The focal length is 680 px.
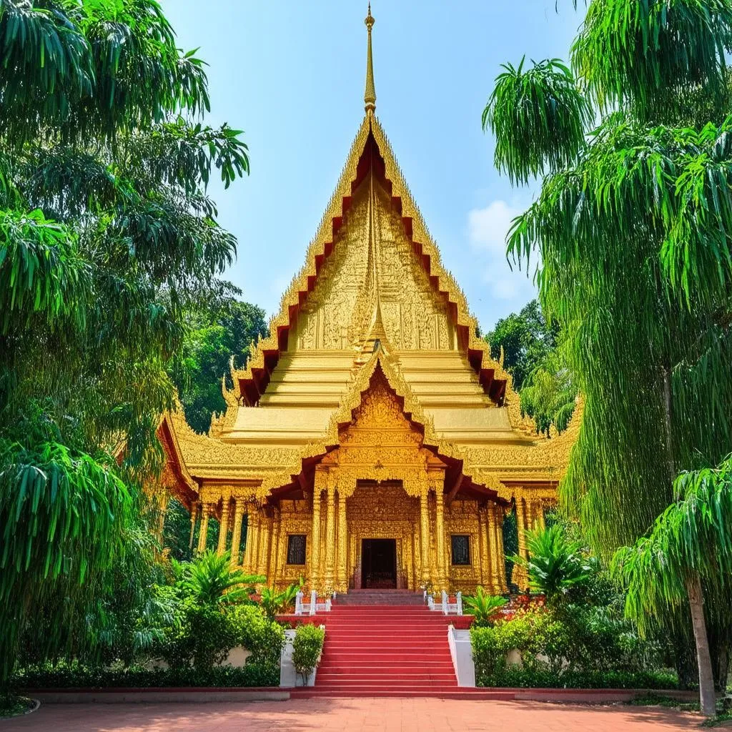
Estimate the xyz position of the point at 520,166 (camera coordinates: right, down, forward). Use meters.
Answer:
(1.59, -2.06, 7.02)

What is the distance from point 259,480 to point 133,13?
9.39 meters

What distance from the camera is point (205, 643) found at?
8.16 meters

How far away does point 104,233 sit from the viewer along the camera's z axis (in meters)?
7.01

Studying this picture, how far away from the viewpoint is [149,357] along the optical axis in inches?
292

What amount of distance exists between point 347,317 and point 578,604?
10369mm

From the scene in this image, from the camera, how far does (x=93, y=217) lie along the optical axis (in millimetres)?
7270

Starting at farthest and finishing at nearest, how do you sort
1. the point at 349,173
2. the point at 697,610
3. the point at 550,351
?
the point at 550,351
the point at 349,173
the point at 697,610

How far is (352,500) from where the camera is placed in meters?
13.8

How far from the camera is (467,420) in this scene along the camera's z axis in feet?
48.2

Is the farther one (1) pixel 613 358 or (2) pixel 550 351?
(2) pixel 550 351

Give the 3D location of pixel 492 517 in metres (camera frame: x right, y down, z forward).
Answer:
(2.58, 3.11, 13.88)

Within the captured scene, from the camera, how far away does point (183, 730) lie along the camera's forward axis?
18.5 ft

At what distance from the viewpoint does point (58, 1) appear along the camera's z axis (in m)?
5.02

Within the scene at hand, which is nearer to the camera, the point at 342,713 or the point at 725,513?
the point at 725,513

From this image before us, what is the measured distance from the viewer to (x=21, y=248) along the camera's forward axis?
4.24m

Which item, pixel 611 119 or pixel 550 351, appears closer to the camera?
pixel 611 119

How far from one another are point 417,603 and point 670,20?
8807mm

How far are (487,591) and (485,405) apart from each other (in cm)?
425

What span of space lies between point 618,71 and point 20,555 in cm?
639

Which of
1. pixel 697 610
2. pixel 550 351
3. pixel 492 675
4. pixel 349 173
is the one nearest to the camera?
pixel 697 610

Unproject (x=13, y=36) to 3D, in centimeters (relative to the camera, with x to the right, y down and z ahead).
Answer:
(-228, -214, 440)

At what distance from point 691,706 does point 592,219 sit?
16.6ft
